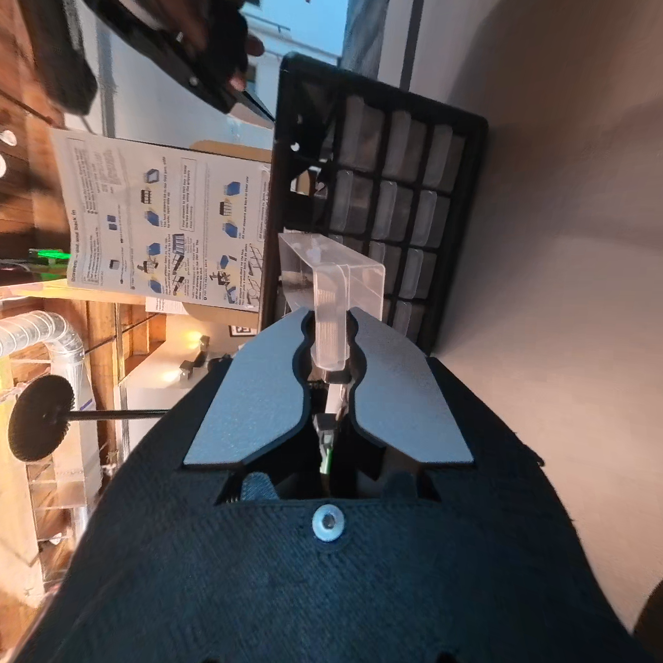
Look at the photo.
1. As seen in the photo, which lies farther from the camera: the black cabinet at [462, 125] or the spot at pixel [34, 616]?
The spot at pixel [34, 616] sits farther back.
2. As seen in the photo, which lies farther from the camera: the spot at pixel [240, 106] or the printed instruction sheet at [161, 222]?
The printed instruction sheet at [161, 222] sits farther back.
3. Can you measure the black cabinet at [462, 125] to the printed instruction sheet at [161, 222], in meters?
It comes to 0.529 meters.
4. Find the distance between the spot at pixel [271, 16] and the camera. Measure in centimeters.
About 375.2 centimeters from the camera.
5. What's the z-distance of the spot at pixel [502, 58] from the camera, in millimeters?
Roughly 281 millimeters.
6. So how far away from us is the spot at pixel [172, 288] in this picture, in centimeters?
57.1 centimeters.
